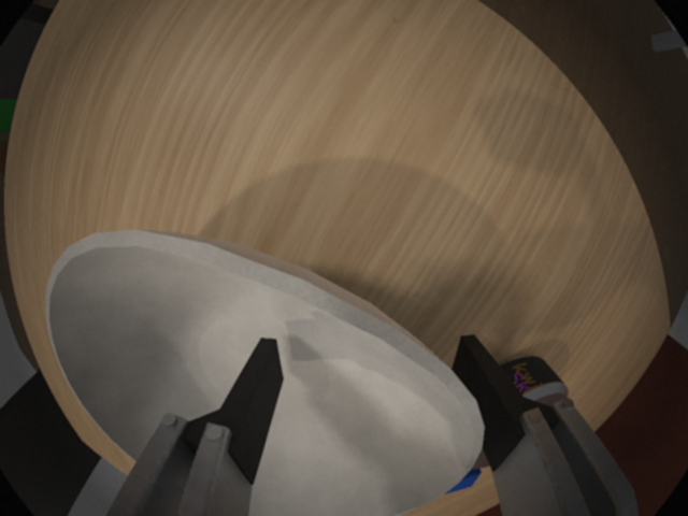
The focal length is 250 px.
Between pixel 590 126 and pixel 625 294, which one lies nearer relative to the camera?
pixel 590 126

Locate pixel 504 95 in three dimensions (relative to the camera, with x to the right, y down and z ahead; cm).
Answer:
(7.0, -7.1, 7.7)

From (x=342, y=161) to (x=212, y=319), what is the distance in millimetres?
91

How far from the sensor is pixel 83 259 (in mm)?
39

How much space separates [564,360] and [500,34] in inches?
8.26

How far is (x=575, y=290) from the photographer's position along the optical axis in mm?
106

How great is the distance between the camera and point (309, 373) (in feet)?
0.377

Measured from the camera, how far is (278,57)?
0.075 meters

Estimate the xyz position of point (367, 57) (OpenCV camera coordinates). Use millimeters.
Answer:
(9, -77, 75)

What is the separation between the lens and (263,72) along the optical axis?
7.7cm

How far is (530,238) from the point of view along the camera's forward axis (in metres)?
0.097

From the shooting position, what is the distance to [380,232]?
9.7 cm

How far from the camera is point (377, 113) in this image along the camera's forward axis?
3.25 inches

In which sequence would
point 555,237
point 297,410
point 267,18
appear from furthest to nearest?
point 297,410
point 555,237
point 267,18

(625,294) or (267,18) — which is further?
(625,294)

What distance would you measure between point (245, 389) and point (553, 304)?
0.158m

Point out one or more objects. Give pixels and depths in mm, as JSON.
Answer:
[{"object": "bowl", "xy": [203, 335], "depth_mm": 109}]

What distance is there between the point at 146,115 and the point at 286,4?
0.081 m
